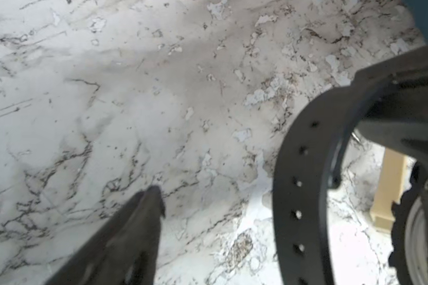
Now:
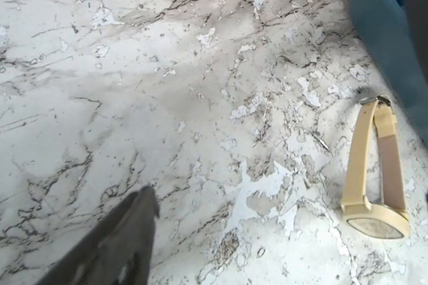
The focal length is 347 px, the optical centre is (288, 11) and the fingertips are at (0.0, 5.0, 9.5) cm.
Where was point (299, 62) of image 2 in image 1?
[328, 36]
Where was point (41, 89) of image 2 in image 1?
[33, 69]
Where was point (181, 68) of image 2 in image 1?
[189, 45]
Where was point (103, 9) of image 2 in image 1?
out of view
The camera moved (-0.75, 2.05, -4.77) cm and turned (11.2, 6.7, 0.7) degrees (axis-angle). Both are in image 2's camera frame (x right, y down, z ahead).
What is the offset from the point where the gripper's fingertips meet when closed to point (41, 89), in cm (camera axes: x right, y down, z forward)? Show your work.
In image 1: (33, 69)
Lens distortion: small
Without the rotation = (33, 69) rotated by (-11.2, -6.7, -0.7) degrees = (-53, 157)
Parallax in x = -53 - 41 = -94 px
Pixels from centre = -53 - 288 = -341 px
Depth = (focal length * move right - pixels from centre * move ahead) / parallax = (347 * (-0.75) - (-341) * (-4.77)) / (-94) = (-260.25 - 1626.57) / (-94) = -1886.82 / (-94) = 20.1 cm
Right of the camera: about -14.4 cm
Down from the camera: about 4.2 cm
Offset = (right, down, depth) - fingertips = (-14.4, 4.2, 20.1) - (0.0, 5.0, 9.5) = (-14.4, -0.8, 10.6) cm
Between the fingers? no
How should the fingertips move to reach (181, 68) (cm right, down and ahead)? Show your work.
In image 1: (189, 45)
Lens distortion: small
Without the rotation = (189, 45) rotated by (-11.2, -6.7, -0.7) degrees = (139, 120)
Parallax in y = 120 - 68 = 52 px
Pixels from centre = 120 - 11 = 109 px
Depth = (focal length * move down - pixels from centre * move ahead) / parallax = (347 * 2.05 - 109 * (-4.77)) / 52 = (711.35 - (-519.93)) / 52 = 1231.28 / 52 = 23.7 cm
Right of the camera: about -7.3 cm
Down from the camera: about 3.7 cm
Offset = (right, down, depth) - fingertips = (-7.3, 3.7, 23.7) - (0.0, 5.0, 9.5) = (-7.3, -1.3, 14.2) cm
Between the fingers? no
